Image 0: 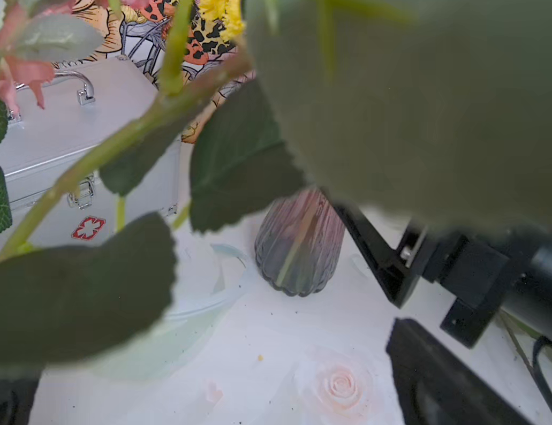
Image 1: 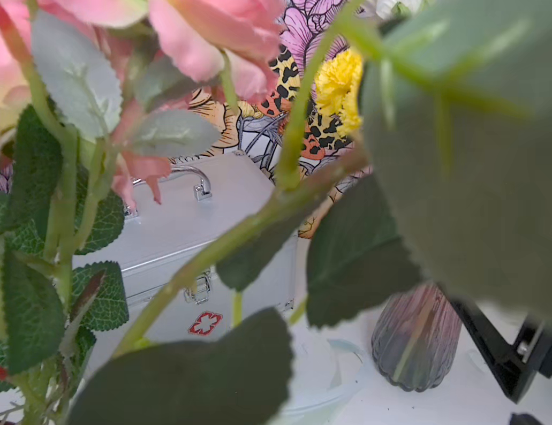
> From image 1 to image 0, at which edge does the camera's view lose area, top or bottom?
top
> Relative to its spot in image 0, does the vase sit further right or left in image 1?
right
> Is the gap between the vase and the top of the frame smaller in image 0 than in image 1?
yes
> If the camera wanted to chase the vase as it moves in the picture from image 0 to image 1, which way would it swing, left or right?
right
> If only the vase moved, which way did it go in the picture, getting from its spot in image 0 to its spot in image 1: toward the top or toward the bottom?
toward the bottom
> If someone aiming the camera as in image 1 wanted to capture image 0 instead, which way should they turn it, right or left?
right
